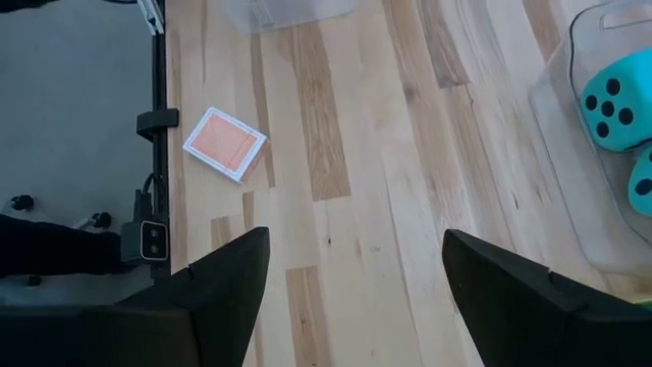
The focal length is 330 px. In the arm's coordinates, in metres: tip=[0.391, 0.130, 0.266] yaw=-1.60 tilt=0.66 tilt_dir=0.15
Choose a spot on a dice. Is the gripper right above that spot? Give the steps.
Dice: at (616, 96)
Going straight down, the gripper lands at: (369, 271)
Error right in the image ≈ 0.251 m
Error up in the image ≈ 0.165 m
Image right, in the arm's axes = (cos(yaw), sin(yaw)) = (cos(-1.60), sin(-1.60)) = (-0.029, -1.000)
Image up, in the arm's axes = (-sin(yaw), cos(yaw)) = (1.000, -0.029)
Move = error right × image right + error up × image up = 0.251 × (-0.029, -1.000) + 0.165 × (1.000, -0.029) = (0.158, -0.256) m
New position = tip + move = (0.391, 0.130) + (0.158, -0.256) = (0.549, -0.126) m
Length of the move = √(0.158² + (-0.256)²) = 0.301 m
Lined up (within 0.02 m)? 0.301 ≥ 0.02, so no
